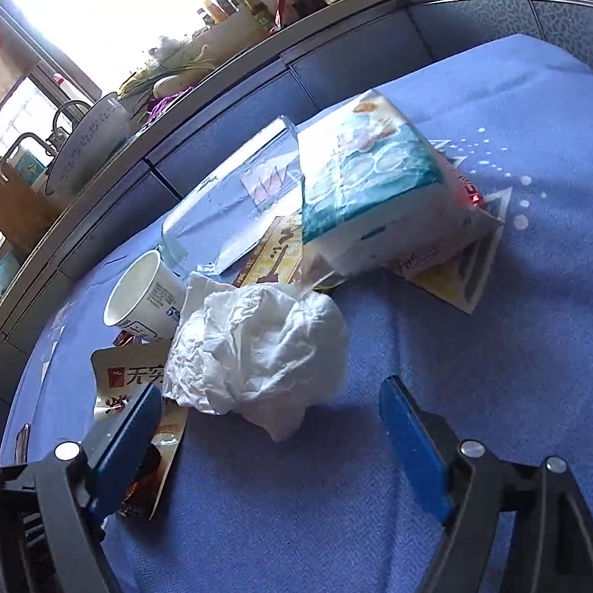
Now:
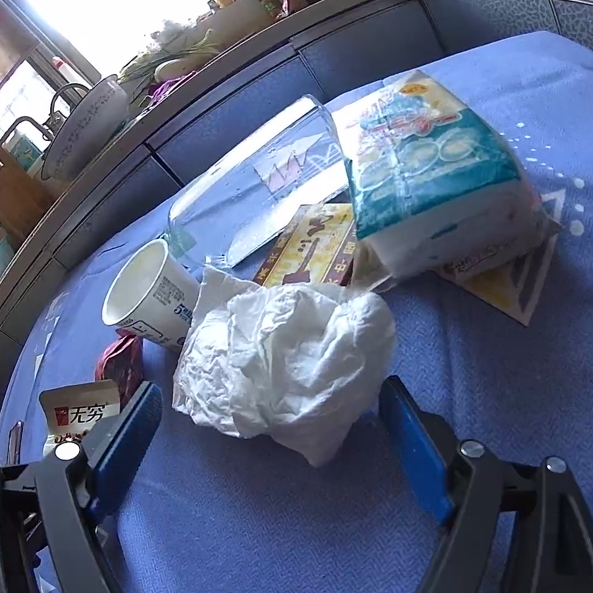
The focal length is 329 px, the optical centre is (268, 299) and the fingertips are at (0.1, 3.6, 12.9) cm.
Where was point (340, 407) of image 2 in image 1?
[293, 386]
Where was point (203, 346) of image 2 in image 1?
[186, 340]
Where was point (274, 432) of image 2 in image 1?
[241, 409]
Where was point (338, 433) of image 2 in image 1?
[295, 411]
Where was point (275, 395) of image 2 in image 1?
[242, 377]
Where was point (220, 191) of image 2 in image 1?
[205, 206]
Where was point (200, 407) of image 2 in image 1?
[183, 391]
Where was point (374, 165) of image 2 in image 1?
[321, 180]
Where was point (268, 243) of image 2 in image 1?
[250, 251]
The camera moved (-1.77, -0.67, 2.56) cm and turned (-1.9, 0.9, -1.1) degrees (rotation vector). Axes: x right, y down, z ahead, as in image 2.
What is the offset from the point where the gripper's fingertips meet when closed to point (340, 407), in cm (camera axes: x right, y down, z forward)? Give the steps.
In image 1: (293, 386)
Lens distortion: small
With the camera's turn undone = (293, 386) rotated by (1.9, -0.9, 1.1) degrees = (286, 375)
Parallax in x = 286 − 340 = -54 px
Pixels from centre = 286 − 268 = 18 px
Depth = (focal length × move right − pixels from centre × move ahead) / parallax = (329 × (-1.77) − 18 × 2.56) / (-54) = (-582.33 − 46.08) / (-54) = -628.41 / (-54) = 11.6 cm
Right of the camera ≈ 2.7 cm
Down from the camera ≈ 4.0 cm
From the fingertips = (right, down, depth) − fingertips = (2.7, 4.0, 11.6) − (0.1, 3.6, 12.9) = (2.6, 0.4, -1.3) cm
If I closed now, would that point be between the fingertips? maybe
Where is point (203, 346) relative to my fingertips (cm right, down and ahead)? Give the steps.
In image 1: (186, 340)
Lens distortion: small
With the camera's turn undone = (186, 340) rotated by (1.9, -0.9, 1.1) degrees = (180, 327)
Parallax in x = 180 − 203 = -23 px
Pixels from centre = 180 − 268 = -88 px
Depth = (focal length × move right − pixels from centre × move ahead) / parallax = (329 × (-1.77) − (-88) × 2.56) / (-23) = (-582.33 − (-225.28)) / (-23) = -357.05 / (-23) = 15.5 cm
Right of the camera ≈ -3.2 cm
Down from the camera ≈ 2.3 cm
From the fingertips = (right, down, depth) − fingertips = (-3.2, 2.3, 15.5) − (0.1, 3.6, 12.9) = (-3.3, -1.3, 2.6) cm
If I closed now, would that point be between the fingertips? no
